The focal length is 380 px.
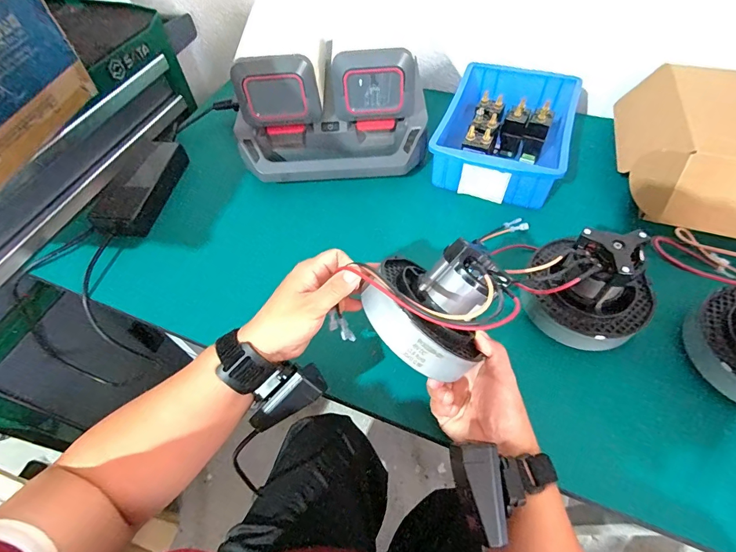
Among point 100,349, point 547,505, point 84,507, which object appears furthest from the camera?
point 100,349

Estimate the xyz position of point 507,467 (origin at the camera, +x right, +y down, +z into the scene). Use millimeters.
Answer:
(108, 148, 296)

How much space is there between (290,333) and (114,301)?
0.342m

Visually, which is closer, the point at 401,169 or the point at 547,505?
the point at 547,505

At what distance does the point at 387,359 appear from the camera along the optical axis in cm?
42.4

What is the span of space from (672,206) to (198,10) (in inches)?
35.83

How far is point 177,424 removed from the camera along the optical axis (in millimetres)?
308

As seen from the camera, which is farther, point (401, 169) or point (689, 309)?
point (401, 169)

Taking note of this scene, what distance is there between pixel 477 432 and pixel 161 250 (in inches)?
18.79

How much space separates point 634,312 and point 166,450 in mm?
455

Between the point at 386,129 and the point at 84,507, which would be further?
the point at 386,129

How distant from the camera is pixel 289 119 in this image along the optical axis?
542 millimetres

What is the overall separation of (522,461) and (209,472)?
3.194ft

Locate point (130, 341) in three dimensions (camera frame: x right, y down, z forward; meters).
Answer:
(-0.434, 0.119, 0.700)

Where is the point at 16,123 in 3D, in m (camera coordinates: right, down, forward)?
(-0.384, -0.167, 0.418)

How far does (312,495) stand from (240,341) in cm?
32.3

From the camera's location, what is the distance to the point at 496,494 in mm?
285

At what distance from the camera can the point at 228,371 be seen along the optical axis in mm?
311

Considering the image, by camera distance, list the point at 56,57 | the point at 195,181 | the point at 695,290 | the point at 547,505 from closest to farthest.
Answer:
the point at 547,505
the point at 695,290
the point at 56,57
the point at 195,181

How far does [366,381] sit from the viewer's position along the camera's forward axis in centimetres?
40.7

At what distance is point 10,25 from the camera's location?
0.404m

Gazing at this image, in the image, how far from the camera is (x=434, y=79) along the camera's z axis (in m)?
0.708

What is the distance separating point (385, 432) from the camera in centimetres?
107.8
